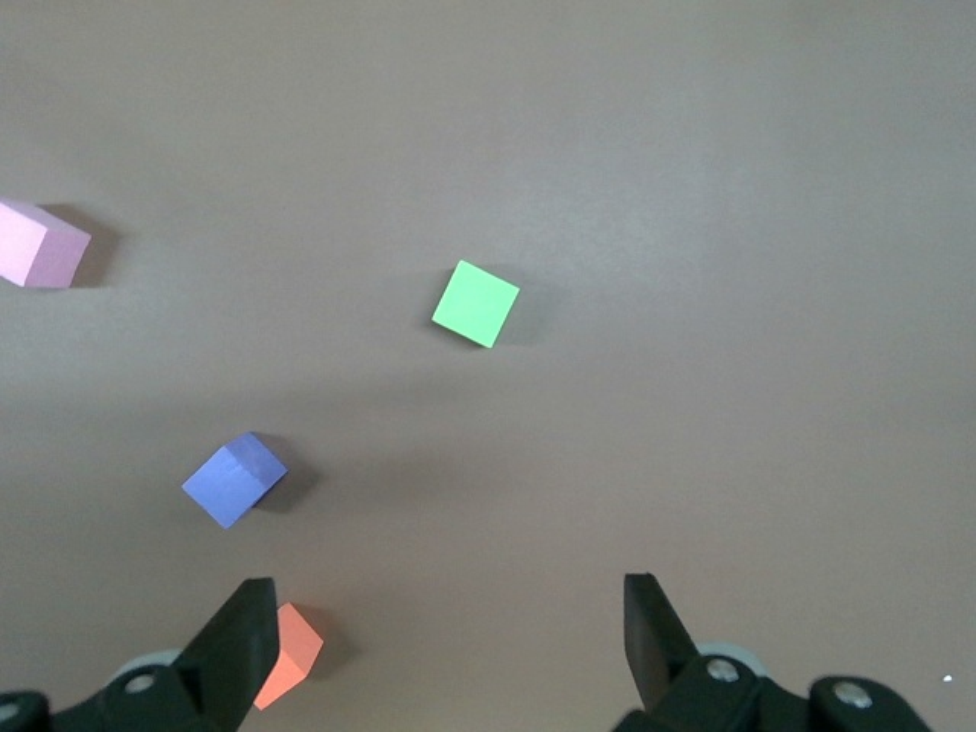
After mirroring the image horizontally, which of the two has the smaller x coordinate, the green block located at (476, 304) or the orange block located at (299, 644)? The green block
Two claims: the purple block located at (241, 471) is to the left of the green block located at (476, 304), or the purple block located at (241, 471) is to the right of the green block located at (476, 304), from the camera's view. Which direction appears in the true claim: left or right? Left
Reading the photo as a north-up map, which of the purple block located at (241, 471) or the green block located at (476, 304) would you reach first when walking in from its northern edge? The green block
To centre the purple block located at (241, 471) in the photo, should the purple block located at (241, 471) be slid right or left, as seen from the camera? Right
